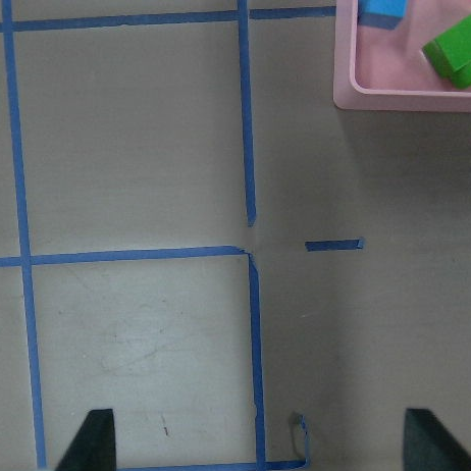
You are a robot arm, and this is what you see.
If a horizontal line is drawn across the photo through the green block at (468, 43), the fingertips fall below it.
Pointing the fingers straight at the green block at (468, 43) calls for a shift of 21.8 cm to the right and 21.9 cm up.
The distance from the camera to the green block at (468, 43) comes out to 44.7 cm.
